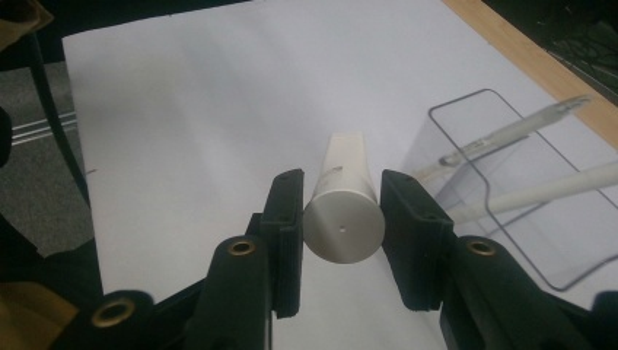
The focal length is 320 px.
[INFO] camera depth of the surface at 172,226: 259 millimetres
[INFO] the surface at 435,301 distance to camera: 76 millimetres
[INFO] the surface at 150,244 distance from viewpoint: 250 millimetres
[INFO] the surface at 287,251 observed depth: 73 millimetres
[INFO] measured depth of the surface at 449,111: 217 millimetres
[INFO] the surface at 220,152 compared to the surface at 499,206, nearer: The surface at 499,206
